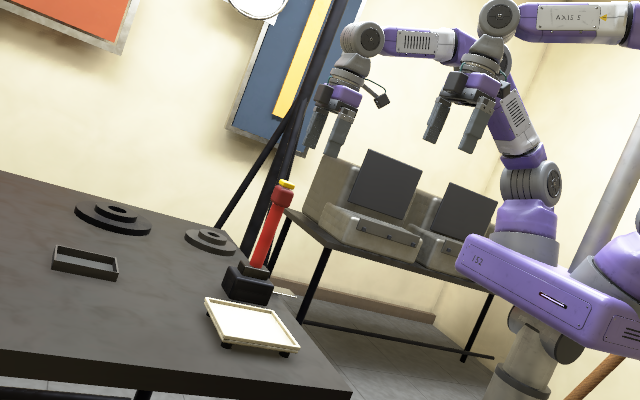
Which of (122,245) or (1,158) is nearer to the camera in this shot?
(122,245)

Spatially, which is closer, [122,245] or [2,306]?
[2,306]

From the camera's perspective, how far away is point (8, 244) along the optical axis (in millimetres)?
884

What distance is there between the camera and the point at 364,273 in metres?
4.199

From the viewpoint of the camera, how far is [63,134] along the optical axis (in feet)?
9.888

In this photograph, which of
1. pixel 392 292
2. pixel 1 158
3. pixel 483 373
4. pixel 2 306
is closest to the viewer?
pixel 2 306

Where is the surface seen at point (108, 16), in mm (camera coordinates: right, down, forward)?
(-1161, -1007, 2800)

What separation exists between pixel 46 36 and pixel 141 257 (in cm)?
235.7

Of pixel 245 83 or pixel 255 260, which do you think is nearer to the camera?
pixel 255 260

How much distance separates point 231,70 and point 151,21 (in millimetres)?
556

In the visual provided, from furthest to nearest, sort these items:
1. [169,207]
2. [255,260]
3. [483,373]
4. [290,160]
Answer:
[483,373] → [169,207] → [290,160] → [255,260]

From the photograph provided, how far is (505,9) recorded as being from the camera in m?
0.869

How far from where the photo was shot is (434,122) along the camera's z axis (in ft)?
3.154

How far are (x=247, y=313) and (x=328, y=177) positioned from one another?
74.28 inches

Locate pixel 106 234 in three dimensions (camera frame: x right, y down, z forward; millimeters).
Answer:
(-472, 76, 1128)

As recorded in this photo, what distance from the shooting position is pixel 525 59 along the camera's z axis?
430.8 centimetres

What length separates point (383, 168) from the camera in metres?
2.670

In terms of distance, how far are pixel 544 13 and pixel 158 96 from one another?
2.719 metres

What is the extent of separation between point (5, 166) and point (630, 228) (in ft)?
12.725

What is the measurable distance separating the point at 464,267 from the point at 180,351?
0.693 metres

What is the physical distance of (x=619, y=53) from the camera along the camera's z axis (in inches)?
148.12

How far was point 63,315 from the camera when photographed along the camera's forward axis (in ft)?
2.379

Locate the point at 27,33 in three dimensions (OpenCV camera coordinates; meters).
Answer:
(-1.611, -0.917, 2.810)
